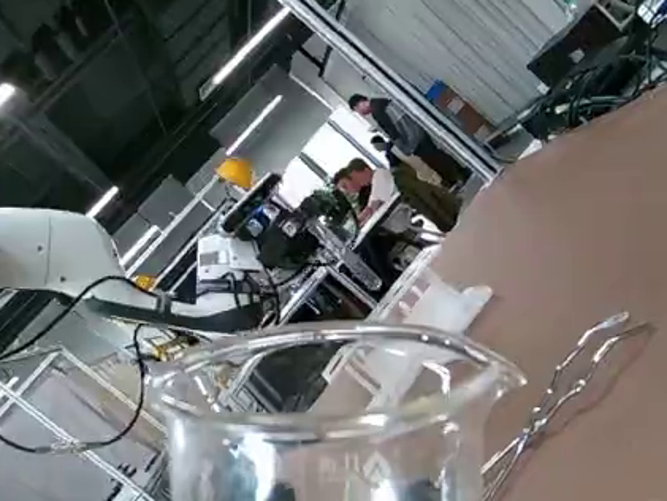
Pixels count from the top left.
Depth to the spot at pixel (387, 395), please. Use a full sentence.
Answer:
Along the camera's viewing axis, the spot at pixel (387, 395) is 145 mm out.
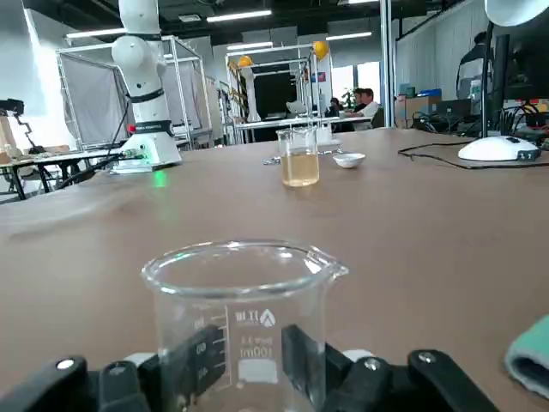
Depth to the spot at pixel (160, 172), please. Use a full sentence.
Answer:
Along the camera's viewing axis, the spot at pixel (160, 172) is 995 mm out.
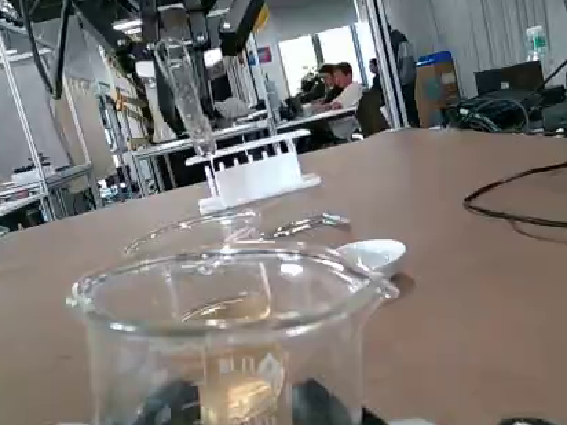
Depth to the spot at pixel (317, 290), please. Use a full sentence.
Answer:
Along the camera's viewing axis, the spot at pixel (317, 290) is 151 mm out.
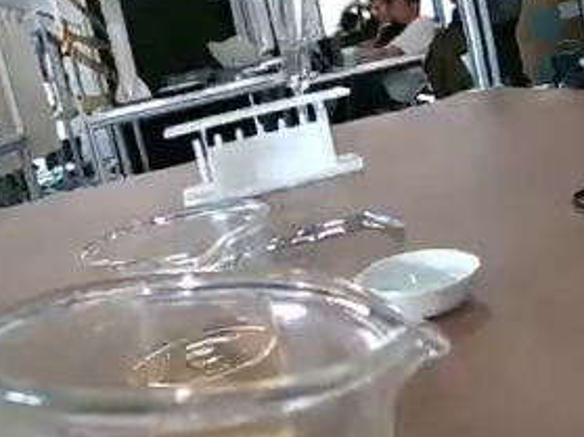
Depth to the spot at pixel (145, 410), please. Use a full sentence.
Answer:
Along the camera's viewing axis, the spot at pixel (145, 410) is 114 mm out.
